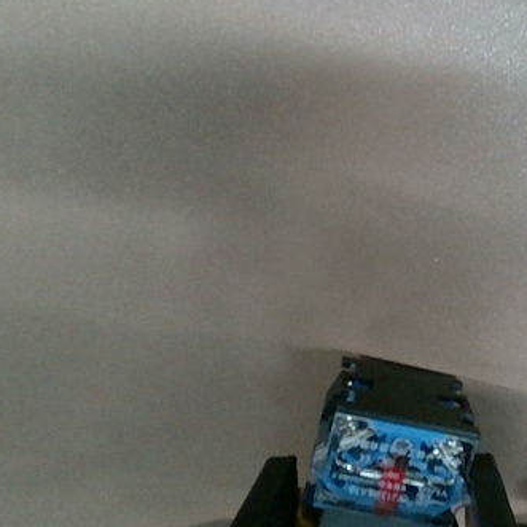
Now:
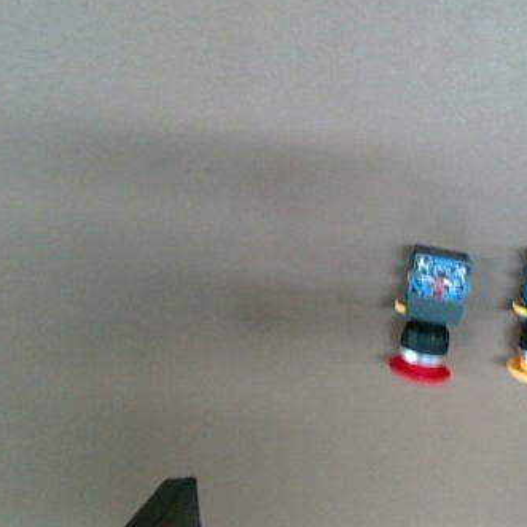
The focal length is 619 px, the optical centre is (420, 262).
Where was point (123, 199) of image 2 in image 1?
out of view
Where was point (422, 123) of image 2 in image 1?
[379, 75]
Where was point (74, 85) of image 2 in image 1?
out of view
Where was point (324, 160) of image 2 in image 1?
[128, 149]
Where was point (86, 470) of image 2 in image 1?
out of view
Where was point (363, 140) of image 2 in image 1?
[228, 108]
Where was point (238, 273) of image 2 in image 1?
out of view
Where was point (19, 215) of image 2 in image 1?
out of view
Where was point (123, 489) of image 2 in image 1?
out of view
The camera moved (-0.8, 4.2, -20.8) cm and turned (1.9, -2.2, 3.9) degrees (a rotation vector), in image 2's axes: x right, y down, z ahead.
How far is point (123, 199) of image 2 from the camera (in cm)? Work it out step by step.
Same point in image 1: out of view, so can't triangulate
Depth ≈ 35.7 cm
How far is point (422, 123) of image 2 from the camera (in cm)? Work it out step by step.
Same point in image 1: (379, 75)
Lens distortion: small
Corrected for the turn = (379, 75) rotated by (-1.9, 2.2, -3.9) degrees = (391, 100)
Shift in x = 391 − 422 = -31 px
Pixels from centre = 391 − 420 = -29 px
Depth = (focal length × move right − pixels from centre × move ahead) ÷ shift = (619 × (-0.8) − (-29) × (-20.8)) ÷ (-31) = (-495.2 − 603.2) ÷ (-31) = -1098.4 ÷ (-31) = 35.4 cm
